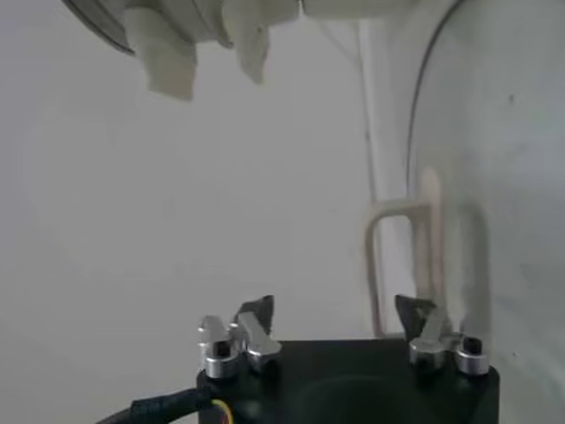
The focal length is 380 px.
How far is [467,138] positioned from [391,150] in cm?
21.6

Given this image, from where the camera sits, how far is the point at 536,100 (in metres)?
0.14

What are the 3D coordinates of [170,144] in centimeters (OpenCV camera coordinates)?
(-17.0, -10.3, 59.7)

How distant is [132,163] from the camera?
0.61m

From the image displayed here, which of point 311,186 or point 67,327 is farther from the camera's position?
point 67,327

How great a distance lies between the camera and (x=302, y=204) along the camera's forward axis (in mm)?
596

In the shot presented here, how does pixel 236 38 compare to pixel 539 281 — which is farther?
pixel 236 38

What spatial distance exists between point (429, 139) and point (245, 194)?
36.2 cm

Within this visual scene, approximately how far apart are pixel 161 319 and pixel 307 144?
14.71 inches

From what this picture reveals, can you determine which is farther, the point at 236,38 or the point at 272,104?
the point at 272,104

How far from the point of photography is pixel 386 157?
46.1 cm

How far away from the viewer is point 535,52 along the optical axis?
14.2cm

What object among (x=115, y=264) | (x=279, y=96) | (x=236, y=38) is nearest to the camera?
(x=236, y=38)

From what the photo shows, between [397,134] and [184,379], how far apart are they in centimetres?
53.7

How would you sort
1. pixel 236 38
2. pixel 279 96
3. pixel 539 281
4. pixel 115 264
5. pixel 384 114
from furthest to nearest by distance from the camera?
pixel 115 264, pixel 279 96, pixel 384 114, pixel 236 38, pixel 539 281

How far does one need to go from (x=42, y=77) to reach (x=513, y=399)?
70.2 centimetres

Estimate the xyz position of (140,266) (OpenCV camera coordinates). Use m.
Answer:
(-0.227, 0.089, 0.631)

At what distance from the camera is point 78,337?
656 millimetres

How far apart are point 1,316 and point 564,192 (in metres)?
0.79

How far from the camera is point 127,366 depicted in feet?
2.16

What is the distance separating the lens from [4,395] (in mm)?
674

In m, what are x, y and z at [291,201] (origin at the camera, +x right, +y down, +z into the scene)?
(0.016, -0.017, 0.596)

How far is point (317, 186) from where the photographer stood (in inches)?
23.22
